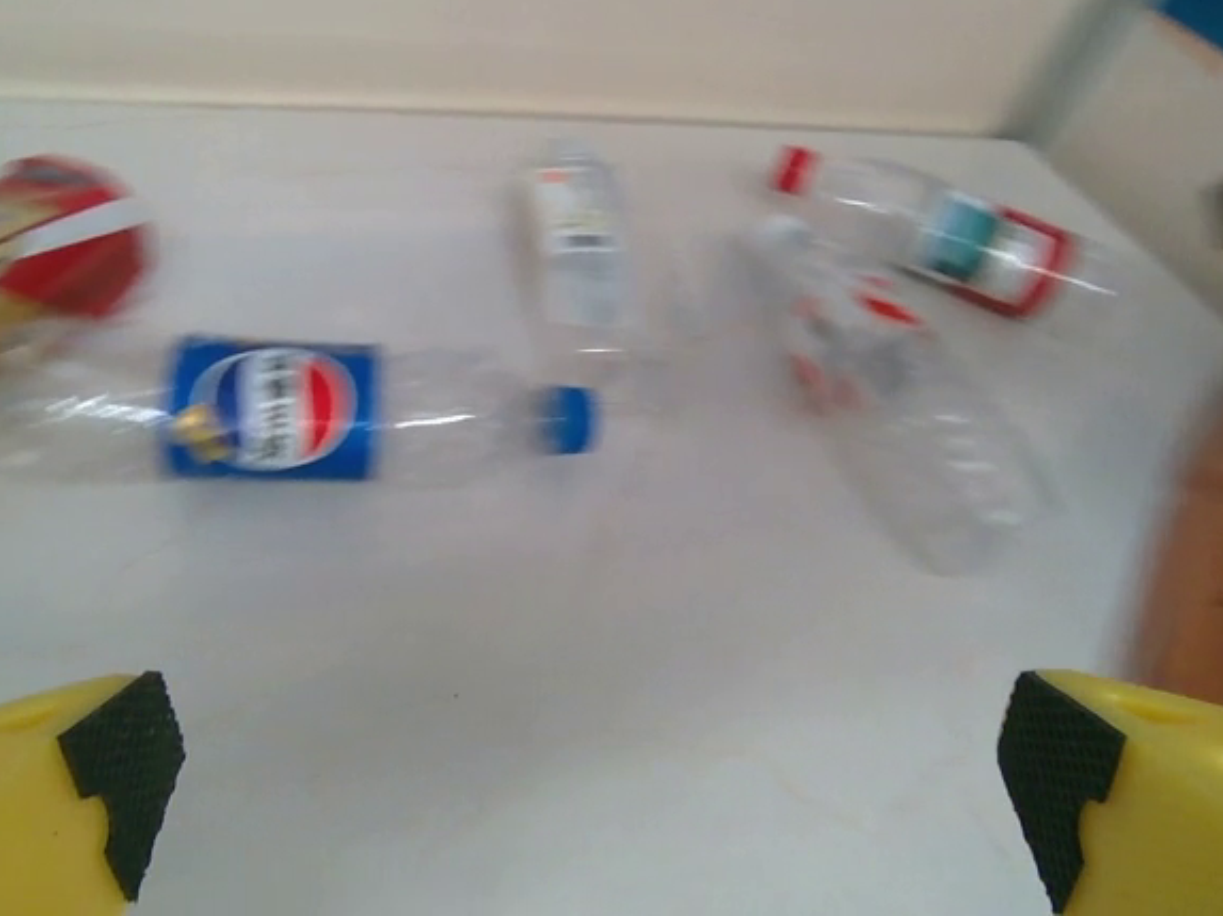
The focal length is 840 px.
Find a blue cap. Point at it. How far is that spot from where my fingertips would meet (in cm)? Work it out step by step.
Where the fingertips would meet: pixel (584, 715), depth: about 9.4 cm
Blue cap: pixel (565, 405), depth: about 35.8 cm
Forward = object depth - fingertip depth = 35.8 - 9.4 = 26.4 cm
Right of the fingertips: about -0.3 cm
Down from the fingertips: about -3.4 cm
Straight-line distance = sqrt(forward^2 + right^2 + down^2) = sqrt(26.4^2 + (-0.3)^2 + (-3.4)^2) = 26.6 cm
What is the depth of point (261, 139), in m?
0.513
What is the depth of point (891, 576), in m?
0.386
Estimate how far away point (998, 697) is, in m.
0.353
